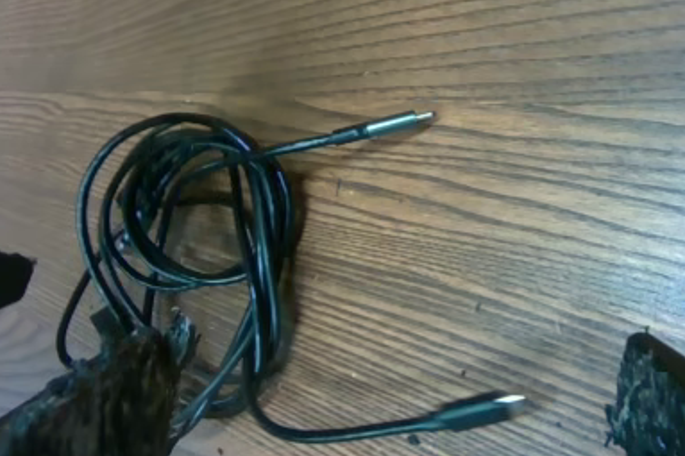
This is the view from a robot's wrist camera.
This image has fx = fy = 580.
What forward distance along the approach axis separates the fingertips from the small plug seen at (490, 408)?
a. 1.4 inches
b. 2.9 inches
b
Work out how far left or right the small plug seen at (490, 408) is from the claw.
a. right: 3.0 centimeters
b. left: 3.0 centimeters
a
